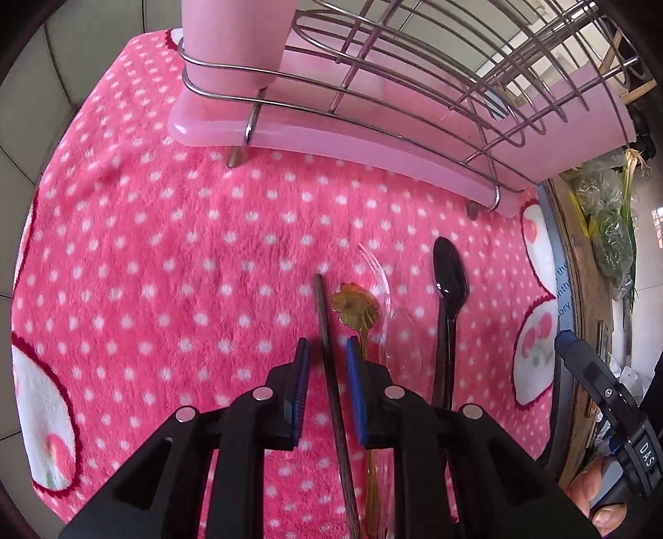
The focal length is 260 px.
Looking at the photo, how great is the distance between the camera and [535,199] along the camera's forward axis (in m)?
0.232

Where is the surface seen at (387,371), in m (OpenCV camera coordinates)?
(0.023, 0.036, 0.096)

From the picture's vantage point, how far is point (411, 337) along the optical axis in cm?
14.9

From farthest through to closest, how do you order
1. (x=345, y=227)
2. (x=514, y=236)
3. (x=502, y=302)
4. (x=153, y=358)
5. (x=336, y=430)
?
1. (x=514, y=236)
2. (x=502, y=302)
3. (x=345, y=227)
4. (x=336, y=430)
5. (x=153, y=358)

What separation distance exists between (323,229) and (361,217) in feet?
0.089

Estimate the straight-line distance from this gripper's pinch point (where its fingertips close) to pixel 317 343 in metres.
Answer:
0.006

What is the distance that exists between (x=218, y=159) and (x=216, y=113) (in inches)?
1.44

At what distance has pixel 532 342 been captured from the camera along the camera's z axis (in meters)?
0.199

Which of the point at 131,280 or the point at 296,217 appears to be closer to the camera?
the point at 131,280

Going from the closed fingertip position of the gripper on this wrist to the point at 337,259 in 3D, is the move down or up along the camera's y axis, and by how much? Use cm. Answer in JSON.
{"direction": "up", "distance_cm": 4.7}

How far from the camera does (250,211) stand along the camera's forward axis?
5.18 inches

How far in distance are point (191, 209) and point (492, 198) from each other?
202mm

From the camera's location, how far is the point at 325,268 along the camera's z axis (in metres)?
0.140

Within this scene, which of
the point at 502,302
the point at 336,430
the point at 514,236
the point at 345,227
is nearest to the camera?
the point at 336,430

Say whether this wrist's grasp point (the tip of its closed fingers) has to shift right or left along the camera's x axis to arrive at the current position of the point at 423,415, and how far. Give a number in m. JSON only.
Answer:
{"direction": "right", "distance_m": 0.029}

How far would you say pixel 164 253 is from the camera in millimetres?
112

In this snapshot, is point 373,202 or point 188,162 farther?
point 373,202

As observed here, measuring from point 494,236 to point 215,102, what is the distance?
9.41 inches

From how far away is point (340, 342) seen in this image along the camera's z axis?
5.31 inches

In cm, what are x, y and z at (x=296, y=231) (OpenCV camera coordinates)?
(-1.8, -2.7, 13.8)

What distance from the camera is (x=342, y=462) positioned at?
0.390 ft

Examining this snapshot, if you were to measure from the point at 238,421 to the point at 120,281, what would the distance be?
0.322 feet

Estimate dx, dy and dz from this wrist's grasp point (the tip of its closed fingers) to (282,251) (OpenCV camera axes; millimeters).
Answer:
(-25, -50, 4)

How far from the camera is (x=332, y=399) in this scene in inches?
4.97

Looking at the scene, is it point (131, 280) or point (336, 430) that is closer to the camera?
point (131, 280)

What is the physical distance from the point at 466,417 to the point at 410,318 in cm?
8.9

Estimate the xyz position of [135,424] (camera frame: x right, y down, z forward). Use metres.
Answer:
(-0.103, 0.076, 0.090)
